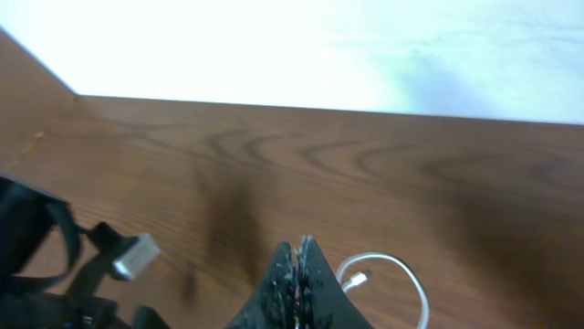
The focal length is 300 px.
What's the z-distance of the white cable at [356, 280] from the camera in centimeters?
38.5 centimeters

